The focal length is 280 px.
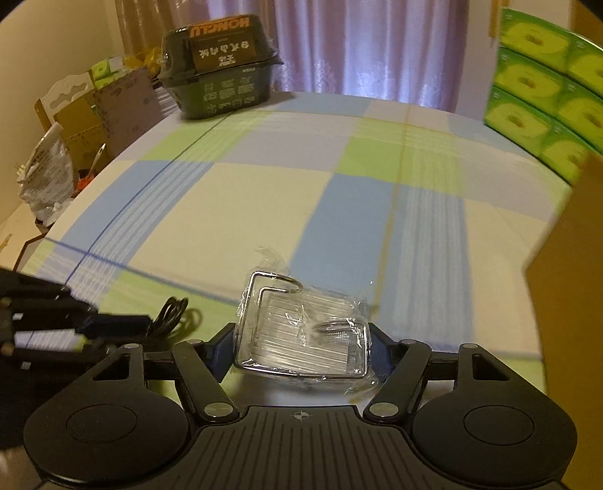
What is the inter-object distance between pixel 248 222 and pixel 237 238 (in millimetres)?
20

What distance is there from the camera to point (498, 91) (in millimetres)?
331

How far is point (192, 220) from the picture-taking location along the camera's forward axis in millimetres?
258

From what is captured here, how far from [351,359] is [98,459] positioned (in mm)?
106

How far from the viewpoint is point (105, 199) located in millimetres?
299

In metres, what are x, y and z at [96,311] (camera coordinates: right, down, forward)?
(-0.129, 0.031, 0.144)

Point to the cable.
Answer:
(169, 316)

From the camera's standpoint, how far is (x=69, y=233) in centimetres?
26.3

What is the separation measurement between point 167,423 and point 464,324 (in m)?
0.191

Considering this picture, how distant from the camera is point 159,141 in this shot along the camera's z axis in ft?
1.277

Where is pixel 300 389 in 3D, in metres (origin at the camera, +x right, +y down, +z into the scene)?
(0.000, 0.075, 0.153)

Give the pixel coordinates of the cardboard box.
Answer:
(568, 256)

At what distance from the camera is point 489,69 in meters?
0.614

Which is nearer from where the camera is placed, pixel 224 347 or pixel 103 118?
pixel 224 347

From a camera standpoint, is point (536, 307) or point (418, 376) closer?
point (418, 376)

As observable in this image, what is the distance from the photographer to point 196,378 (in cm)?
6.8

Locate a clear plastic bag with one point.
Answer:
(301,332)

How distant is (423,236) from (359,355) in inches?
5.85

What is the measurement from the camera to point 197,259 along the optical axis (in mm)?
226

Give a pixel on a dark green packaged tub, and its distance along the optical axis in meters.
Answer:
(222,71), 0.359 meters

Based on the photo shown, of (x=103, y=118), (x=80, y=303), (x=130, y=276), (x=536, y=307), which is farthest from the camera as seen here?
(x=103, y=118)
